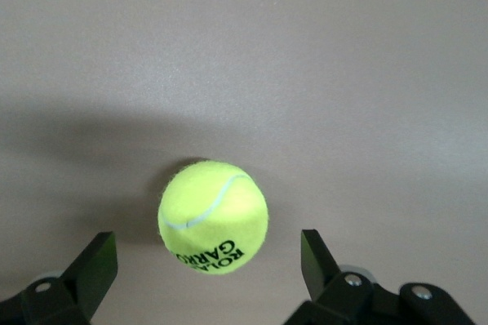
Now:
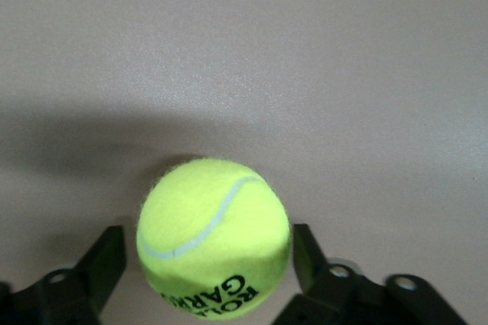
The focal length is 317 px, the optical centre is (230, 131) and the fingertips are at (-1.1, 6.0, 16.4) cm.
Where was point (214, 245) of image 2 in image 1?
[214, 220]
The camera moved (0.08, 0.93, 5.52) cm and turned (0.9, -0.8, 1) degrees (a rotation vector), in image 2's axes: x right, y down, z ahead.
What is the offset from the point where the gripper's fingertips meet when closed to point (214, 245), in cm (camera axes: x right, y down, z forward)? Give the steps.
Same point in image 1: (214, 220)
Lens distortion: small
Without the rotation = (214, 220) rotated by (-0.9, 0.8, -1) degrees = (220, 226)
Parallax in y = 226 − 245 = -19 px
Pixels from centre = 226 − 131 = 95 px
Depth = (focal length × move down − pixels from centre × move ahead) / parallax = (317 × 0.93 − 95 × 5.52) / (-19) = (294.81 − 524.4) / (-19) = -229.59 / (-19) = 12.1 cm
Right of the camera = (x − centre x) × depth / focal length = (214 − 230) × 12.1 / 317 = -0.6 cm
Down from the camera = (y − centre y) × depth / focal length = (245 − 131) × 12.1 / 317 = 4.4 cm
From the fingertips = (right, down, depth) − fingertips = (-0.6, 4.4, 12.1) − (-1.1, 6.0, 16.4) = (0.5, -1.6, -4.3) cm
Between the fingers? no
